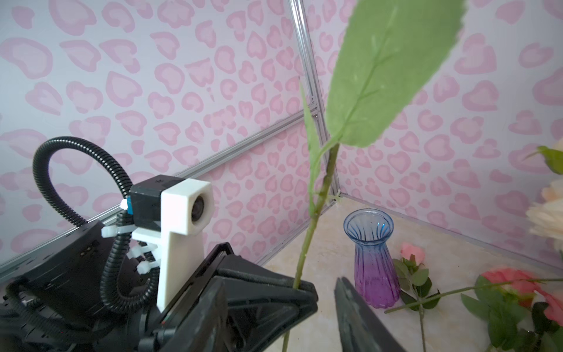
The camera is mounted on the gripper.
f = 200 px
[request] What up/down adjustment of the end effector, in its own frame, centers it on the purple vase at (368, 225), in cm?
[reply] 21.8 centimetres down
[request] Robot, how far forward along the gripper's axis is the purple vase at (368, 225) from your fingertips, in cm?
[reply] around 30.4 centimetres
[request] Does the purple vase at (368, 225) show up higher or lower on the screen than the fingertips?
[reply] higher
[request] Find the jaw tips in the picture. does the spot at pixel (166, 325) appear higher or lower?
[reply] lower
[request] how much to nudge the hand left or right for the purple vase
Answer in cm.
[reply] 21.4 centimetres to the right
